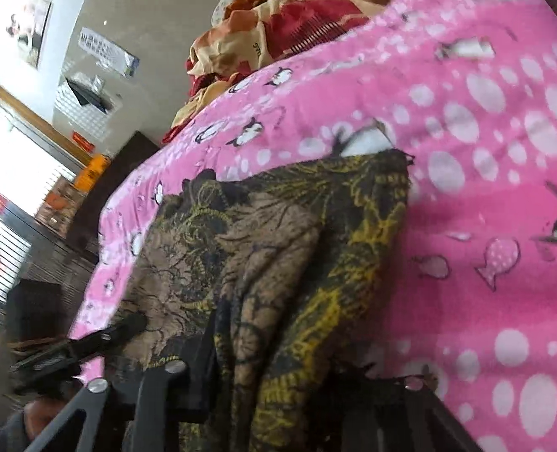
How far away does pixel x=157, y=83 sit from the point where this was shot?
128.1 cm
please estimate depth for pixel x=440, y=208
9.8 cm
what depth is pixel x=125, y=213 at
42.0 cm
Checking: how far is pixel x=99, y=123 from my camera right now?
165.0 cm
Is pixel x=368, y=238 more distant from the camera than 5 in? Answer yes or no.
no
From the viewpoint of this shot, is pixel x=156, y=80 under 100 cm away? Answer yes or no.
no
